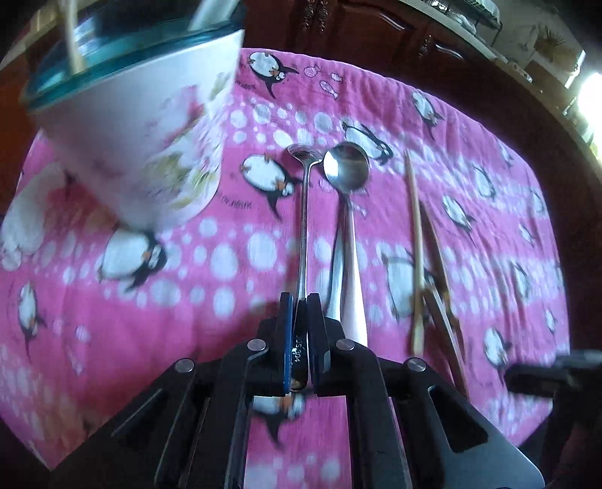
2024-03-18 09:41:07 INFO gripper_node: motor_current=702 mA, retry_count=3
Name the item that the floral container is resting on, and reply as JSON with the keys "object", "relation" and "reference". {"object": "floral container", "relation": "on", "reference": "pink cloth"}
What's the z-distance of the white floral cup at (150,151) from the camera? approximately 7.4 cm
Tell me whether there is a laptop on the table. No, there is no laptop on the table.
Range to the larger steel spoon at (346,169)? approximately 17.2 cm
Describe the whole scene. A black gripper reaches over a table covered with a pink cloth printed with penguins and white dots, where metal utensils and slim wooden sticks are laid out. A white floral container with a teal rim stands at the left with utensils in it. Dark wooden cabinets and a bright light are visible in the background.
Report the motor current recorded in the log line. The recorded motor current is 702 mA.
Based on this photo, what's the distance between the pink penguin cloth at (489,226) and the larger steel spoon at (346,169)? approximately 19.4 cm
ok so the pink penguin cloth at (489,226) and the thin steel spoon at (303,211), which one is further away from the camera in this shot the pink penguin cloth
